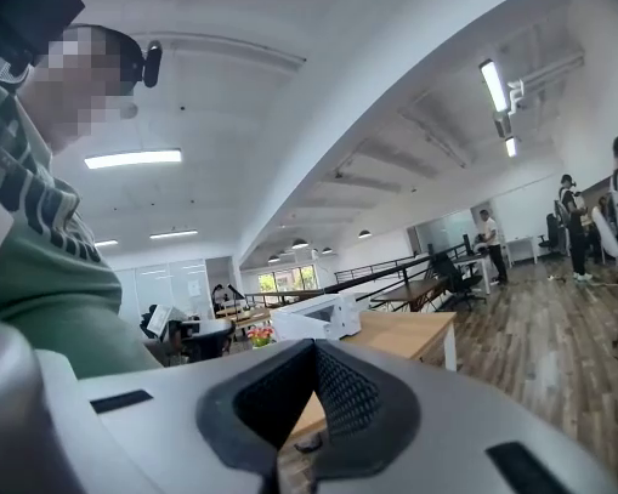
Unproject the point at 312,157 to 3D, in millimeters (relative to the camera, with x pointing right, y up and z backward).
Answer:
(29, 849, -1642)

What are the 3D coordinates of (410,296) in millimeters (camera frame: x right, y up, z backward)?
(1027, -500, -1661)

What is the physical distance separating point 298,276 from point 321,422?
6.264 meters

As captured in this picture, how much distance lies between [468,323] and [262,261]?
5.862m

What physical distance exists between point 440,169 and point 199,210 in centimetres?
770.0

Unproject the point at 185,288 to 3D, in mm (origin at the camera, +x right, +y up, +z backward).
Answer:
(-3679, -1195, -4826)

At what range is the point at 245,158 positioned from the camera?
3.418 meters

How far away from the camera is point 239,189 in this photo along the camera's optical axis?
14.860 feet

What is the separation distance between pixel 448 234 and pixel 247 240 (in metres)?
6.679

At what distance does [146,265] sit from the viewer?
4.352m

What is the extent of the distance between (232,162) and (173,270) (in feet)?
12.109

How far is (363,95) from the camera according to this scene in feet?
3.398

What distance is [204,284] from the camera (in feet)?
16.921

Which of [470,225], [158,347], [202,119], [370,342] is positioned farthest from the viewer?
[470,225]

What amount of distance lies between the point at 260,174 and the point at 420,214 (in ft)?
18.950

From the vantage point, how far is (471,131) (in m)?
2.876

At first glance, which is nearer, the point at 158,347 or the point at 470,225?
the point at 158,347

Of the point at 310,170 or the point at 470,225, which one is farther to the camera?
the point at 470,225

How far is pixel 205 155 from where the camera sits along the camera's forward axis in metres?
3.004

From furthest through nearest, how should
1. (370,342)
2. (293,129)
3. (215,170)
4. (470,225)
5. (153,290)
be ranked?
(470,225) → (153,290) → (215,170) → (293,129) → (370,342)

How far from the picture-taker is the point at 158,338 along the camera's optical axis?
293mm

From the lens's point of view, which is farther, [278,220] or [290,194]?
[278,220]

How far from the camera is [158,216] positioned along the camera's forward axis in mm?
4494
